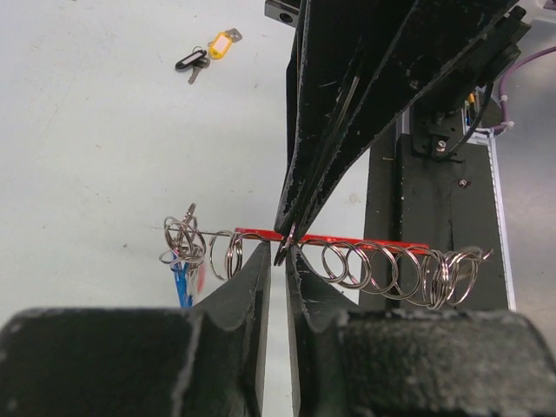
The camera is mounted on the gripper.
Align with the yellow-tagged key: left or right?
left
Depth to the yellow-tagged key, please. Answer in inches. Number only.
19.2
